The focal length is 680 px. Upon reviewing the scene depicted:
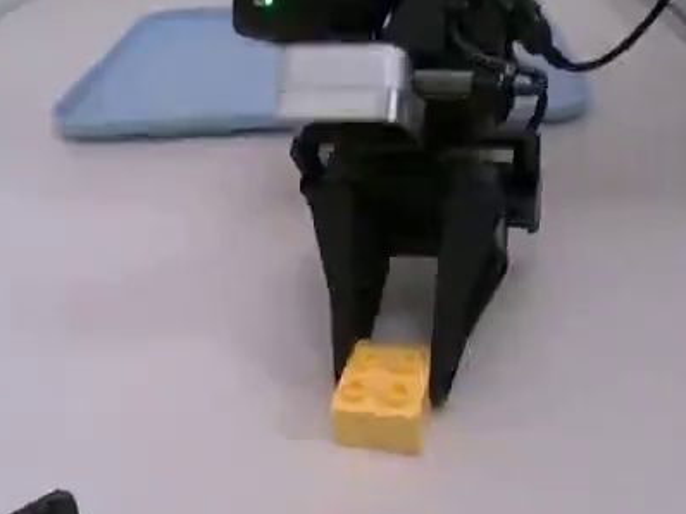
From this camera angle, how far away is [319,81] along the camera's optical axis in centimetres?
21.0

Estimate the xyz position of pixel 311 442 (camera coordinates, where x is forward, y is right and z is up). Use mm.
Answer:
(251, -12, -69)

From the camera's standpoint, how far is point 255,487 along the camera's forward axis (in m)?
0.24

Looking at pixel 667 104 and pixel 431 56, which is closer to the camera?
pixel 431 56

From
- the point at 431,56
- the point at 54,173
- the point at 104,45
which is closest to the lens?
the point at 431,56

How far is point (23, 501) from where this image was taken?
243mm

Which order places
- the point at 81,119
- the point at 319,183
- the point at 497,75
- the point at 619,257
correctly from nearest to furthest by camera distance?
the point at 497,75 → the point at 319,183 → the point at 619,257 → the point at 81,119

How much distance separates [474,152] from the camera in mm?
258

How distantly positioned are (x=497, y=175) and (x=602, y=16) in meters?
0.49

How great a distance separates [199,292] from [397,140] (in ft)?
0.43

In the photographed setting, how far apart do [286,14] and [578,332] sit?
190 mm

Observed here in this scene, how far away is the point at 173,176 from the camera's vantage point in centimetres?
43.5

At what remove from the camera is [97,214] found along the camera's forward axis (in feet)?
1.32

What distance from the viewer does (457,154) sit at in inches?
10.17

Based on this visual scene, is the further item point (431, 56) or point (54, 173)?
point (54, 173)

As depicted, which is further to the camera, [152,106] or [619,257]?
[152,106]

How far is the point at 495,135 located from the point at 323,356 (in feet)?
0.38

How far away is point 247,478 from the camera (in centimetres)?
24.1

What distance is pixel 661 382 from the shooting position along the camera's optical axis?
10.19 inches

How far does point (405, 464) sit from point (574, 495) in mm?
60

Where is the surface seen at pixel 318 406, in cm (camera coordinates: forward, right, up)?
(26.6, -0.9, -5.9)

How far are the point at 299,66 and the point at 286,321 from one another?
132mm

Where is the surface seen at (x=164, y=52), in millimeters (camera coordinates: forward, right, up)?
(614, -155, 179)
